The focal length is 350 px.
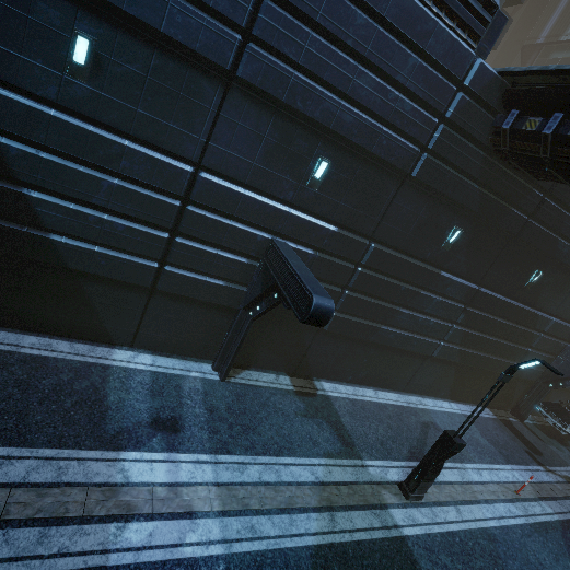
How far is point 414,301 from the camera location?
13499mm

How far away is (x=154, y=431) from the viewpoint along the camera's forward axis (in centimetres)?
884

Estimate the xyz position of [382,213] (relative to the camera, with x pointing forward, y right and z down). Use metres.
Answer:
(11.40, 3.20, -2.35)

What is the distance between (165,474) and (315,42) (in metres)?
10.7

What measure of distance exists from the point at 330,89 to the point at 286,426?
9.80 meters

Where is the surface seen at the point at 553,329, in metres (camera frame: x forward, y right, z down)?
(17.44, 13.41, 2.22)

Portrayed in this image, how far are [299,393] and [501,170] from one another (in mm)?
10483

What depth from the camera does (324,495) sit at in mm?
9412

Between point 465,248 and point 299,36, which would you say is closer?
point 299,36

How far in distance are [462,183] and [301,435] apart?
9.72 m

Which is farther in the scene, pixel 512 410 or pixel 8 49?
pixel 512 410

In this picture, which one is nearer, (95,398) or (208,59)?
(208,59)

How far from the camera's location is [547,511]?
13.3m

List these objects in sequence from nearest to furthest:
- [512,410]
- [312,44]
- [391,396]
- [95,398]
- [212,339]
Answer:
[312,44], [95,398], [212,339], [391,396], [512,410]

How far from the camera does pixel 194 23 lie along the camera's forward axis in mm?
7408

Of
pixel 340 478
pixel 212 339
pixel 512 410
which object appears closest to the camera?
pixel 340 478

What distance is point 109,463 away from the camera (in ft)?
25.2

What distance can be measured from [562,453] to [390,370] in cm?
1161

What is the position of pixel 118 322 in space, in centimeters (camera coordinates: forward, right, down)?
(1049, -494, 109)

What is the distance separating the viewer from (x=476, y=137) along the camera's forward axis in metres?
10.8

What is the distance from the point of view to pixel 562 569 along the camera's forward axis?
10965mm

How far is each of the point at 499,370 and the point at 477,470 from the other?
608 cm

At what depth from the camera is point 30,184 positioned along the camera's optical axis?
26.3 ft
